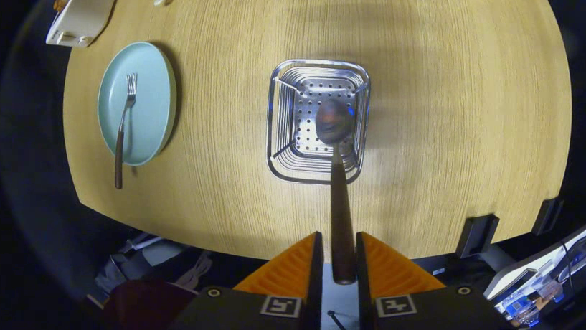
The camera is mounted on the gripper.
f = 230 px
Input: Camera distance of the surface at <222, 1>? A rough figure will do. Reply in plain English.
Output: Somewhere near 245 mm.
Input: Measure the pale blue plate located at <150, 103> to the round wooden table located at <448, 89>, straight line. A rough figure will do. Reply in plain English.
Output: Approximately 415 mm.
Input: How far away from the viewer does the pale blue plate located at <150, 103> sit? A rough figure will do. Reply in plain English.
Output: The camera is 300 mm from the pale blue plate located at <150, 103>.
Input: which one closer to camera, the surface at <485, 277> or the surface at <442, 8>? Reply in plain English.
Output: The nearer one is the surface at <442, 8>.
